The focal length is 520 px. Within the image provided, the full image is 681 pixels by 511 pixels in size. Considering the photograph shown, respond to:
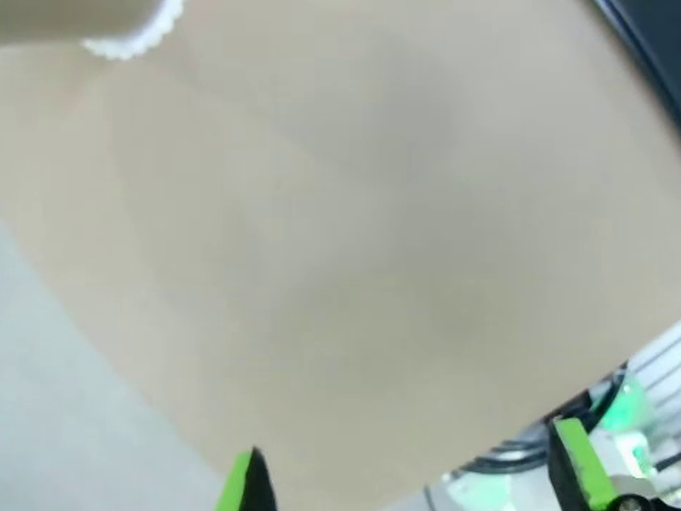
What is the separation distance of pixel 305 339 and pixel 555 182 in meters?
0.195

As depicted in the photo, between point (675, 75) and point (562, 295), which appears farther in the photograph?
point (562, 295)

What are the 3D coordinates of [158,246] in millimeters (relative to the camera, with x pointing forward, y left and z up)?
(351, 128, 6)

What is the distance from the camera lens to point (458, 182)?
0.306m

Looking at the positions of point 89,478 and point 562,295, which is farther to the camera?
point 89,478

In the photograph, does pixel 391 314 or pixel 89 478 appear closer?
pixel 391 314

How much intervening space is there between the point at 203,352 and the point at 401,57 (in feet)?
0.806

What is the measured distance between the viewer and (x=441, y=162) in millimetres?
304

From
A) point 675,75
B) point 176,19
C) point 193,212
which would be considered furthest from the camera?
point 193,212

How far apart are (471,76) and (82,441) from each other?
0.977 meters

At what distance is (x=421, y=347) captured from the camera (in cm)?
34.3

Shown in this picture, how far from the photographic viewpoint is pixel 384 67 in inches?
11.49

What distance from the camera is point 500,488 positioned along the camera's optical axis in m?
0.493

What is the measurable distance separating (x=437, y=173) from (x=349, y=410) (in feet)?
0.590

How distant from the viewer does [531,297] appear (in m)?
0.320

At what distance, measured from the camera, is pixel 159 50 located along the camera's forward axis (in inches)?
12.13

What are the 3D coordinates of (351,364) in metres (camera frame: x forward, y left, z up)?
(0.356, -0.007, -0.075)

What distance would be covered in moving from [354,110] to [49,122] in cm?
22.7

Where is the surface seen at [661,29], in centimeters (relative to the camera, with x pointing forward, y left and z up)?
(25.2, -19.2, 13.8)

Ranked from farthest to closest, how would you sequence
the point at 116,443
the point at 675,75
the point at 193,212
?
the point at 116,443 > the point at 193,212 > the point at 675,75

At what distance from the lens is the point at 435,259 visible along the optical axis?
1.060 feet

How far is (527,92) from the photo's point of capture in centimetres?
28.2

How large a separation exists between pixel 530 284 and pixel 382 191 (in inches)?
4.38
